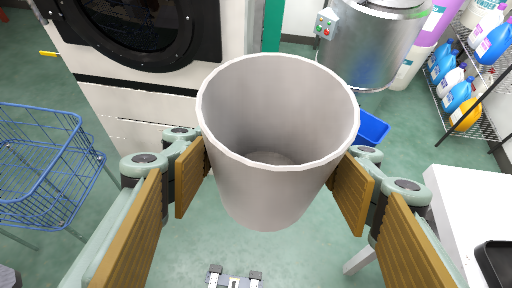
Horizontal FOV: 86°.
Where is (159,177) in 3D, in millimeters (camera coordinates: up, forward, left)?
(-14, 116, 41)

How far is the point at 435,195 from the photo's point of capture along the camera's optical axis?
2.621ft

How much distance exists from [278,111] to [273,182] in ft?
0.294

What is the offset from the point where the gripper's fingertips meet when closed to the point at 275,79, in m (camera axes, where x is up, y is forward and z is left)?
(0.052, -0.010, -0.004)

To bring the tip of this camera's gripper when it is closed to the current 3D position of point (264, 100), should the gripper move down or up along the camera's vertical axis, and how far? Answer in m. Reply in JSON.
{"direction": "up", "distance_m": 0.039}

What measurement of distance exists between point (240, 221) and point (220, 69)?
0.110 m

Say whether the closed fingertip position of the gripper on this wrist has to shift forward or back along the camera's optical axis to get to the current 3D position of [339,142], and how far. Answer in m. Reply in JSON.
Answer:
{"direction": "back", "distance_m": 0.036}

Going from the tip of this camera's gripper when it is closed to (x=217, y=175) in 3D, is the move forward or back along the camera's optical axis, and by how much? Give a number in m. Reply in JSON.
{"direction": "back", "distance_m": 0.034}

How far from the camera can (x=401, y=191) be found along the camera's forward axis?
119 mm

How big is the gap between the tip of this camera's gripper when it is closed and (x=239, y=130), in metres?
0.034

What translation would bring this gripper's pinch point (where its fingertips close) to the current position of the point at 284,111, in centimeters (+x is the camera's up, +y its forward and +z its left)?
(3.2, 1.1, -1.2)

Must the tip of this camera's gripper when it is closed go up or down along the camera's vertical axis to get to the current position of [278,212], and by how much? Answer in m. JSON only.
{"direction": "down", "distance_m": 0.036}

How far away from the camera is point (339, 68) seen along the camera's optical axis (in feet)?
6.176

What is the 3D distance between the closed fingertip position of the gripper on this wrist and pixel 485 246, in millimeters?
733

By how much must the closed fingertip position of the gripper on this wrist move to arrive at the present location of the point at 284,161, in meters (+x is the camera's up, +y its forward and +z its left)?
(-0.009, 0.044, -0.016)

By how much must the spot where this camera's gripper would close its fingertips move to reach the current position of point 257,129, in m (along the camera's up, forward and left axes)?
(0.019, 0.027, 0.008)

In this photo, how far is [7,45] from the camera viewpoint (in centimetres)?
273.5

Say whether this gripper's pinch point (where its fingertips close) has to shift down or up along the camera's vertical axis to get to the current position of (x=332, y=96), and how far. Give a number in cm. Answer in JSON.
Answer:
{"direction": "up", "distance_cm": 3.7}

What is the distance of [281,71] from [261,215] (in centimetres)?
9.6

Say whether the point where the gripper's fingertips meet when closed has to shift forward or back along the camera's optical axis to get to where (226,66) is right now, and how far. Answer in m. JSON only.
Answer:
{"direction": "back", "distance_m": 0.033}
